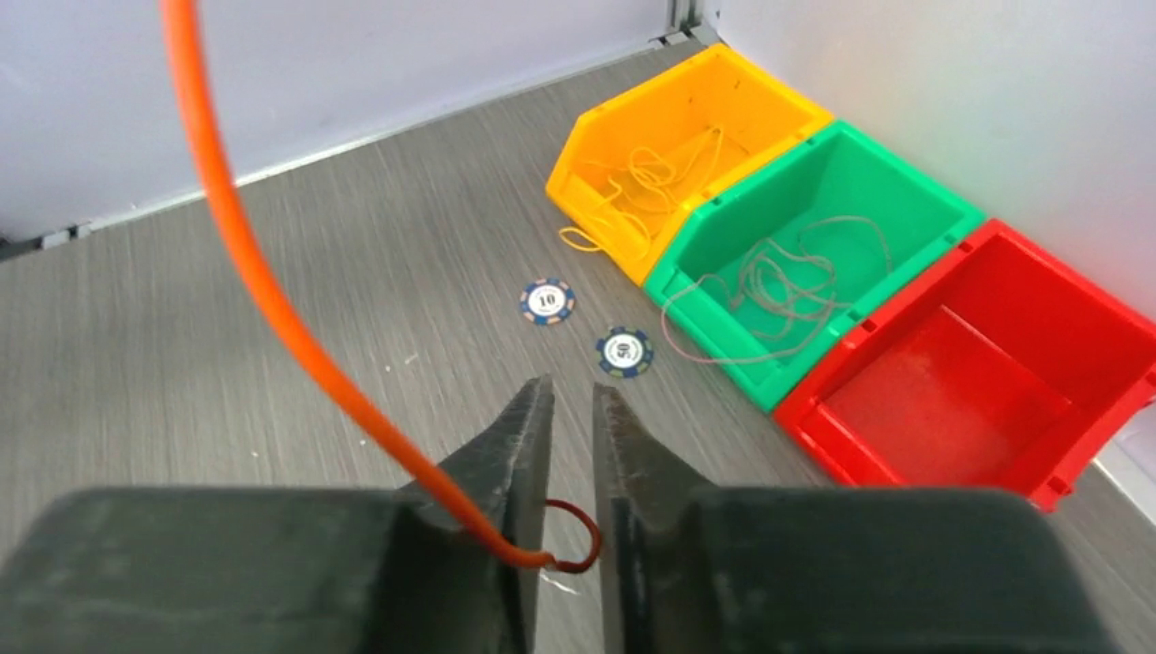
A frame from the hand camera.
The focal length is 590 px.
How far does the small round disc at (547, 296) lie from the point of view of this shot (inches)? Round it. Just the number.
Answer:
18
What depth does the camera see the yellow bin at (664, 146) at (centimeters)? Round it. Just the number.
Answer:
49
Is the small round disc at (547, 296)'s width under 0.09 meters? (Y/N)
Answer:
Y.
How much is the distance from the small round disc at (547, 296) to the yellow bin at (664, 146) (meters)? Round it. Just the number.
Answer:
0.17
